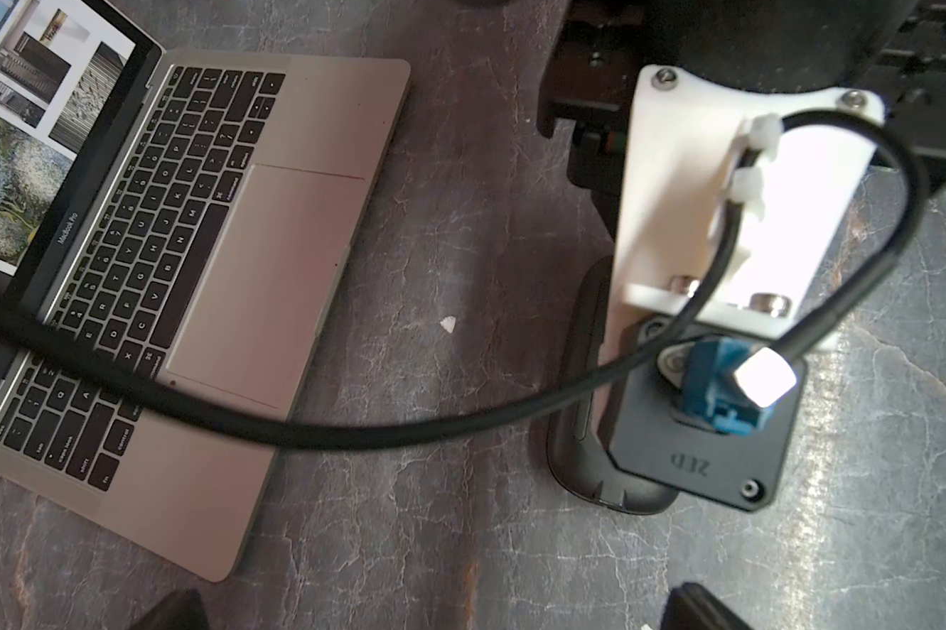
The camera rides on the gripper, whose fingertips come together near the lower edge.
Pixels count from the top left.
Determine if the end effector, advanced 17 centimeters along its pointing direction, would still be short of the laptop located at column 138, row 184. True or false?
true
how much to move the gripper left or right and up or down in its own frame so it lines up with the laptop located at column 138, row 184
Move 20.9 centimeters left and 2.6 centimeters up.
